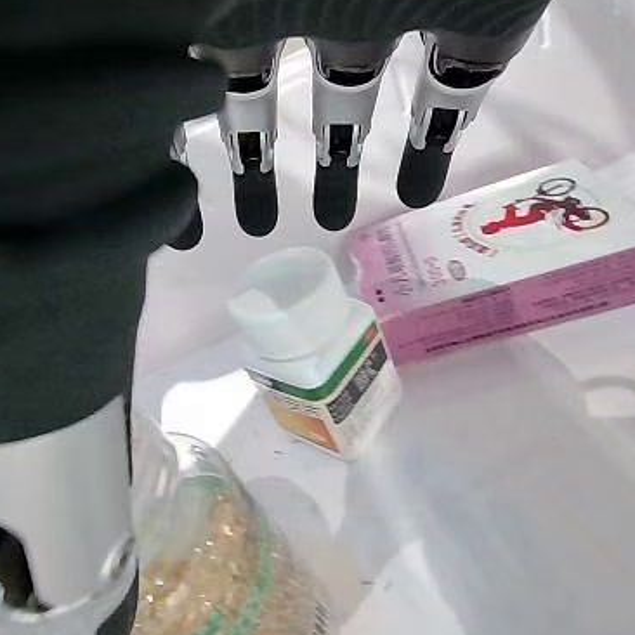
Please work out how wide the small white bottle is. I need it in inches. Format: JSON

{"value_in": 1.8}

Report the depth value at the pink box. I need it in inches. Format: JSON

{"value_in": 7.2}

The small white bottle length? I need it in inches. Format: JSON

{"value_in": 2.9}

